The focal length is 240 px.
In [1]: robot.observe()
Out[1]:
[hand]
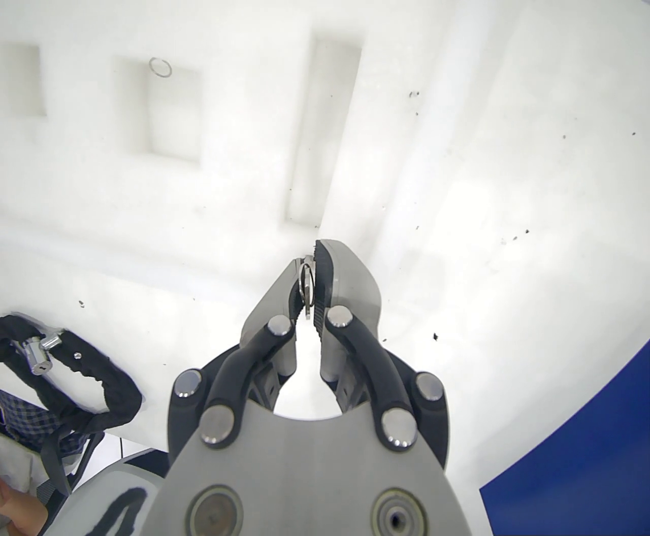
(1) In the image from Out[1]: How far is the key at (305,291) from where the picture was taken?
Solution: The key at (305,291) sits about 11.0 cm away.
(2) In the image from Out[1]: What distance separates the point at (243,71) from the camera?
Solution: The camera is 11.8 cm from the point at (243,71).
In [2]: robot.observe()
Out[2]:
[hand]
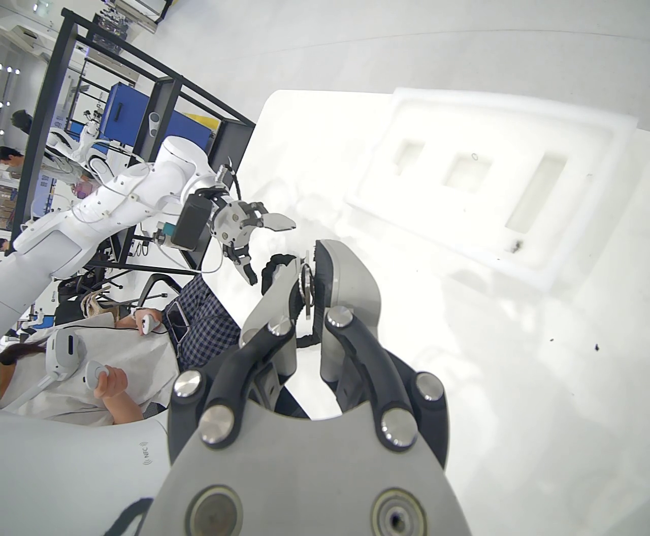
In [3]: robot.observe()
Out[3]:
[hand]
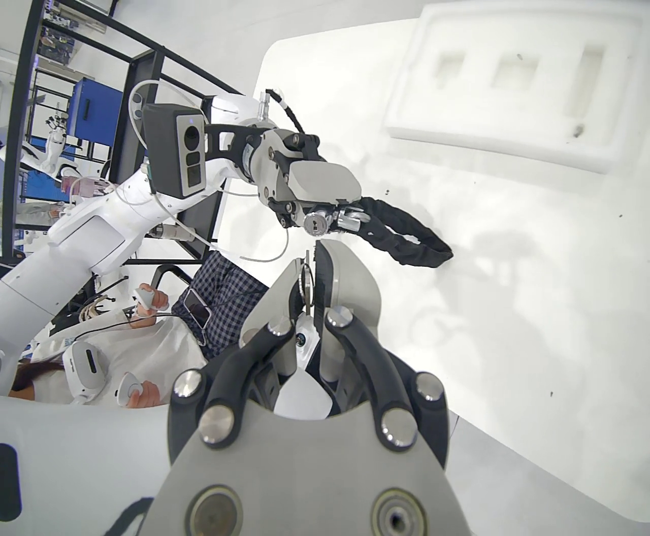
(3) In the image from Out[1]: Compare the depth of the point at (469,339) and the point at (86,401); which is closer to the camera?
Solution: The point at (469,339) is in front.
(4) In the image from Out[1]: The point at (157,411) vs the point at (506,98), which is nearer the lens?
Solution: It's the point at (506,98).
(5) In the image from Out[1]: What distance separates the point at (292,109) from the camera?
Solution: The camera is 12.3 cm from the point at (292,109).
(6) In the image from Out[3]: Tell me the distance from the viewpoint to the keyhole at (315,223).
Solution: Estimated at 18.1 cm.
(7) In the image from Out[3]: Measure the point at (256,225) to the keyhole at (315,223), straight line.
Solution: Straight line: 48.5 cm.
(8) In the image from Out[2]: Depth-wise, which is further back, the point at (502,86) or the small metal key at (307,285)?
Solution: The point at (502,86), I'd say.
